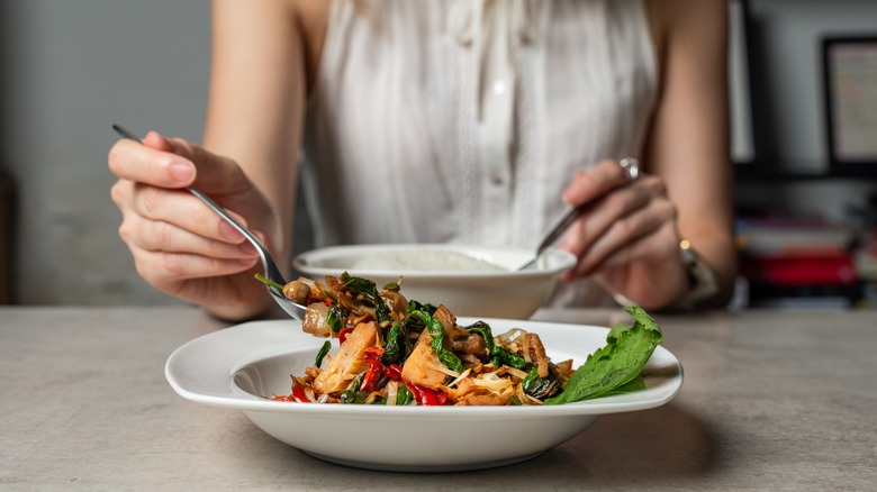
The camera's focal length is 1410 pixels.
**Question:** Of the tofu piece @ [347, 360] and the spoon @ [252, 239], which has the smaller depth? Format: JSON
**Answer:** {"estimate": "tofu piece"}

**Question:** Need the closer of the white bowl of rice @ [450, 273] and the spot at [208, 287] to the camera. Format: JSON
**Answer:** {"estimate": "white bowl of rice @ [450, 273]"}

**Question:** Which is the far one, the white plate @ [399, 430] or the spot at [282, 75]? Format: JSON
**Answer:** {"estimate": "spot at [282, 75]"}

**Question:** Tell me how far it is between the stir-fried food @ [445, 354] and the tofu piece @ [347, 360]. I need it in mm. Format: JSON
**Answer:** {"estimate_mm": 45}

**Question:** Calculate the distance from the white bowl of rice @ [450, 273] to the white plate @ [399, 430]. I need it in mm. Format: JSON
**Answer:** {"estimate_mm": 233}

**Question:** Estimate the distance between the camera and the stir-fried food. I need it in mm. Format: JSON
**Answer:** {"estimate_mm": 653}

